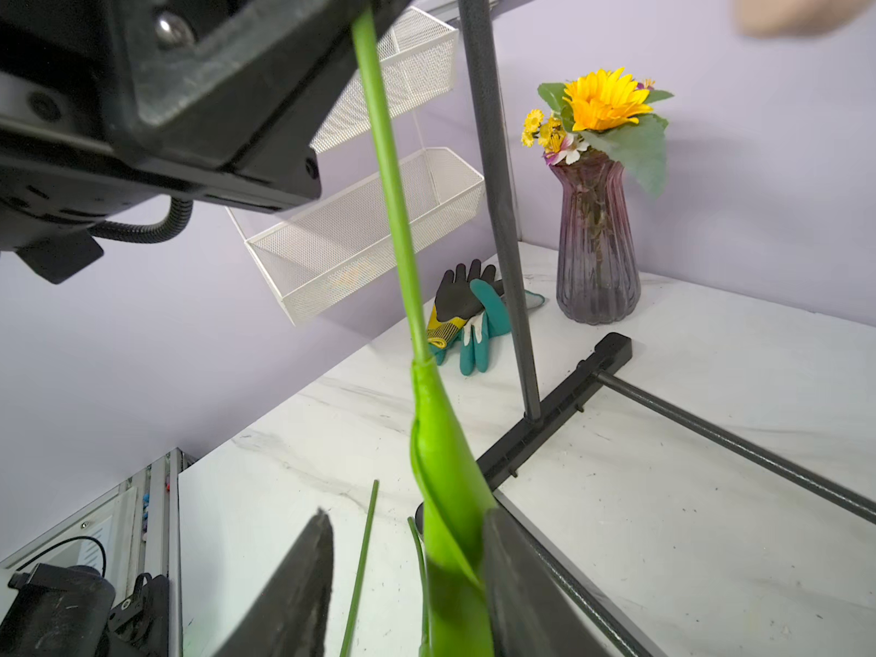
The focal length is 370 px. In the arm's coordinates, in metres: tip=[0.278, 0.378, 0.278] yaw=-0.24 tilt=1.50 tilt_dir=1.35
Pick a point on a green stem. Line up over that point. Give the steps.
Green stem: pixel (364, 39)
Going straight down, the gripper lands: below the image
Gap right in the image: about 0.021 m
Gap up in the image: about 0.046 m
Image right, in the arm's axes = (cos(yaw), sin(yaw)) = (cos(-0.24), sin(-0.24)) = (0.971, -0.238)
Image up, in the arm's axes = (-sin(yaw), cos(yaw)) = (0.238, 0.971)
Move = gap right * image right + gap up * image up = 0.021 * (0.971, -0.238) + 0.046 * (0.238, 0.971) = (0.031, 0.040) m
Target = tip + move = (0.278, 0.378) + (0.031, 0.040) = (0.309, 0.418) m
Length of the move = sqrt(0.031^2 + 0.040^2) = 0.051 m
Lined up already (within 0.02 m)? 0.051 >= 0.02, so no
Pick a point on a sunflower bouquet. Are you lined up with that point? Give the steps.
Sunflower bouquet: pixel (602, 115)
Going straight down, the gripper lands: below the image
Gap right in the image: about 0.189 m
Gap up in the image: about 0.320 m
Image right, in the arm's axes = (cos(yaw), sin(yaw)) = (cos(-0.24), sin(-0.24)) = (0.971, -0.238)
Image up, in the arm's axes = (-sin(yaw), cos(yaw)) = (0.238, 0.971)
Move = gap right * image right + gap up * image up = 0.189 * (0.971, -0.238) + 0.320 * (0.238, 0.971) = (0.260, 0.266) m
Target = tip + move = (0.278, 0.378) + (0.260, 0.266) = (0.538, 0.644) m
Length of the move = sqrt(0.260^2 + 0.266^2) = 0.372 m
Lined up (within 0.02 m)? 0.372 >= 0.02, so no
